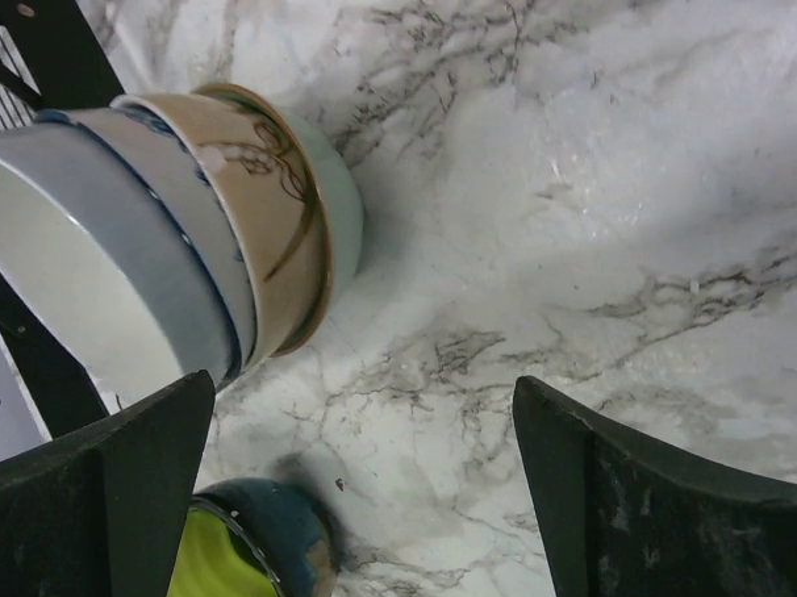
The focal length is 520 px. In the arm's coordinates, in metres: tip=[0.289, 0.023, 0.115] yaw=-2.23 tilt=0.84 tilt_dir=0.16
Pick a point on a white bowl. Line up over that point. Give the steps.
White bowl: pixel (141, 138)
Going straight down, the gripper lands at: (516, 302)
Gap right in the image ≈ -0.075 m
Gap up in the image ≈ 0.069 m
Image right, in the arm's axes = (cos(yaw), sin(yaw)) = (cos(-2.23), sin(-2.23)) = (-0.612, -0.790)
Image up, in the arm's axes = (-sin(yaw), cos(yaw)) = (0.790, -0.612)
Move = gap right · image right + gap up · image up = -0.075 · (-0.612, -0.790) + 0.069 · (0.790, -0.612) = (0.100, 0.017) m
Goal = tip + move = (0.289, 0.023) + (0.100, 0.017) = (0.389, 0.040) m
Distance to move = √(0.100² + 0.017²) = 0.101 m
Lined up to begin with (within 0.02 m)? 0.101 ≥ 0.02, so no
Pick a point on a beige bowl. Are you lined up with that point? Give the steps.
Beige bowl: pixel (251, 165)
Going straight down, the gripper lands at: (516, 302)
Gap right in the image ≈ -0.059 m
Gap up in the image ≈ 0.060 m
Image right, in the arm's axes = (cos(yaw), sin(yaw)) = (cos(-2.23), sin(-2.23)) = (-0.612, -0.790)
Image up, in the arm's axes = (-sin(yaw), cos(yaw)) = (0.790, -0.612)
Move = gap right · image right + gap up · image up = -0.059 · (-0.612, -0.790) + 0.060 · (0.790, -0.612) = (0.084, 0.010) m
Goal = tip + move = (0.289, 0.023) + (0.084, 0.010) = (0.373, 0.033) m
Distance to move = √(0.084² + 0.010²) = 0.085 m
Lined up (within 0.02 m)? 0.085 ≥ 0.02, so no
